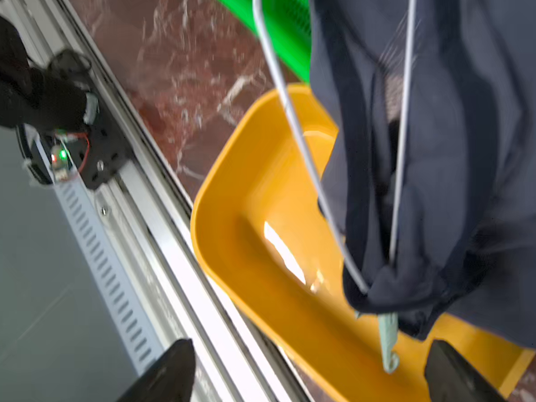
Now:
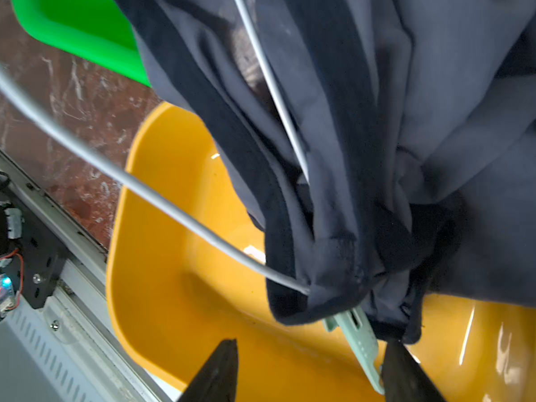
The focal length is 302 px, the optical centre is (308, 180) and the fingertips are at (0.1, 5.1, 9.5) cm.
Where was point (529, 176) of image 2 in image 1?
out of view
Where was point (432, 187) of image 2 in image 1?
[480, 242]
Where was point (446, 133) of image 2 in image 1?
[518, 218]
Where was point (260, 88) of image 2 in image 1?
[393, 125]
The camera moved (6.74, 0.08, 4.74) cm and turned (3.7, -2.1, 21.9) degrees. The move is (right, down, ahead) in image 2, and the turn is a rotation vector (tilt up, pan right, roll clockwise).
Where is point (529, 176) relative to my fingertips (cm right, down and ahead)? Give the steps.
Same point in image 1: out of view, so can't triangulate
Estimated depth ≈ 12.1 cm
Right of the camera = (x - centre x) · depth / focal length = (529 - 308) · 12.1 / 302 = 8.9 cm
Down from the camera = (y - centre y) · depth / focal length = (176 - 180) · 12.1 / 302 = -0.2 cm
Offset = (right, down, depth) - fingertips = (8.9, -0.2, 12.1) - (0.1, 5.1, 9.5) = (8.8, -5.3, 2.6) cm
Would closing now pinch that exact spot? no
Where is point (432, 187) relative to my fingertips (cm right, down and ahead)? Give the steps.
Same point in image 1: (480, 242)
Lens distortion: small
Corrected for the turn = (480, 242) rotated by (-3.7, 2.1, -21.9) degrees = (511, 190)
Disparity in x = 511 - 432 = 79 px
Pixels from centre = 511 - 308 = 203 px
Depth = (focal length · move right - pixels from centre · move ahead) / disparity = (302 · 6.74 - 203 · 4.74) / 79 = (2035.48 - 962.22) / 79 = 1073.26 / 79 = 13.6 cm
Right of the camera = (x - centre x) · depth / focal length = (432 - 308) · 13.6 / 302 = 5.6 cm
Down from the camera = (y - centre y) · depth / focal length = (187 - 180) · 13.6 / 302 = 0.3 cm
Offset = (right, down, depth) - fingertips = (5.6, 0.3, 13.6) - (0.1, 5.1, 9.5) = (5.5, -4.8, 4.1) cm
Would closing now pinch that exact spot? no
